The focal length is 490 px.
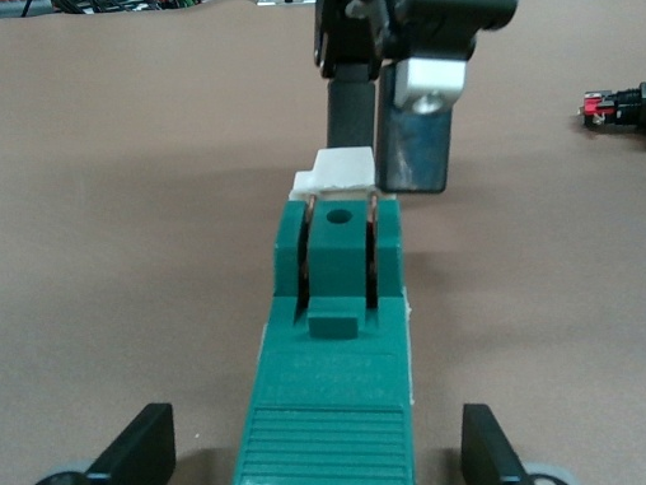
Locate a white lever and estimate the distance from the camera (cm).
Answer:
[342, 168], 18.8 cm

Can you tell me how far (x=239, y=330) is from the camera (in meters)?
0.192

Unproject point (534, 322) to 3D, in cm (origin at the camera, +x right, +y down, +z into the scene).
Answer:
(8.1, 3.1, 18.4)

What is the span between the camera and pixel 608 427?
0.485ft

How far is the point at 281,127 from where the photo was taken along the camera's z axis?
0.336m

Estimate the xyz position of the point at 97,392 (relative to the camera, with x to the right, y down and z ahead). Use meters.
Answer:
(-0.078, 0.052, 0.174)

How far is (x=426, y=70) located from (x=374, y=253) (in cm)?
5.7

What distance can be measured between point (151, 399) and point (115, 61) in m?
0.406

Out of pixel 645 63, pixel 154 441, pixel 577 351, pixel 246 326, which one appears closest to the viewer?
pixel 154 441

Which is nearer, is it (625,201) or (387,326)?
(387,326)

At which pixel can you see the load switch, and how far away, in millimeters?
[333,371], 134 millimeters

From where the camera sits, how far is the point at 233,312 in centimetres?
20.0

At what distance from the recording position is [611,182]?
256 mm

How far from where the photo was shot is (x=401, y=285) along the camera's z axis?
153 mm

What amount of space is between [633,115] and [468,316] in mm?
199

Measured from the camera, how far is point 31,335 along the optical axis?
199 millimetres

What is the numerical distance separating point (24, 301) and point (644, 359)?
246 mm

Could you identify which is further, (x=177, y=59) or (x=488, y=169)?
(x=177, y=59)

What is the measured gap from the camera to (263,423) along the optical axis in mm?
123
